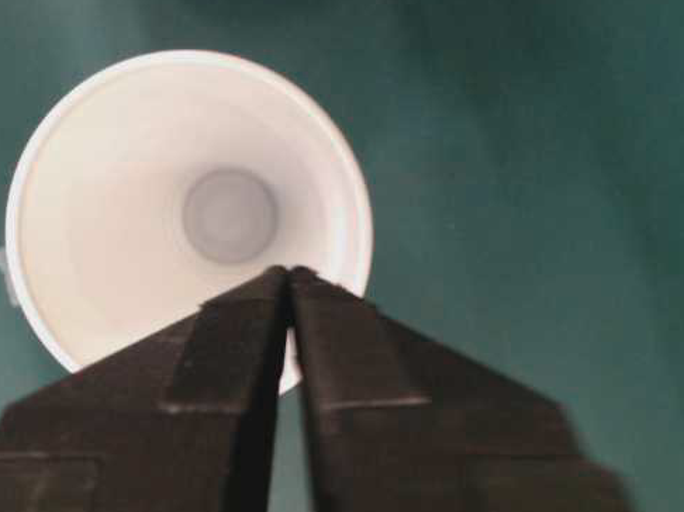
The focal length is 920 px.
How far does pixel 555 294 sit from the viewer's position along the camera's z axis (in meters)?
0.28

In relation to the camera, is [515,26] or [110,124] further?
[515,26]

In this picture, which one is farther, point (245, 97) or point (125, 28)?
point (125, 28)

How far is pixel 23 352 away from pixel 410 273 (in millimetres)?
118

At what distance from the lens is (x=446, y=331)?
275 mm

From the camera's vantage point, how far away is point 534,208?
273 mm

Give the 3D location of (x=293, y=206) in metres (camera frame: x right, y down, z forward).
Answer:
(-0.014, -0.014, 0.254)

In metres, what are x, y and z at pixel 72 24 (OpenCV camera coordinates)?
(-0.077, -0.067, 0.260)

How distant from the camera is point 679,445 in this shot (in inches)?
11.11

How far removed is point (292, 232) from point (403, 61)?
2.34 inches

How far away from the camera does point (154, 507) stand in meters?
0.07

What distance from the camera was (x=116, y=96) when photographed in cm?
19.6

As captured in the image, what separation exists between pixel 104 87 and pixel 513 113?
0.416 feet

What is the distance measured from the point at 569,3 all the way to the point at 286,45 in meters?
0.08

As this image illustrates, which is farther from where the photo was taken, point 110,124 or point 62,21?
point 62,21

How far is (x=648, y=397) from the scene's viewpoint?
0.919ft

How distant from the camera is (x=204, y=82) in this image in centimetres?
20.0

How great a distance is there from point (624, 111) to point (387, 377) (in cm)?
19.9

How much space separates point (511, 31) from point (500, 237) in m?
0.06

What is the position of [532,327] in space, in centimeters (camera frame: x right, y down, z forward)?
(5.7, 2.1, 27.6)

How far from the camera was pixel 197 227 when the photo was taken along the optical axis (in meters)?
0.27
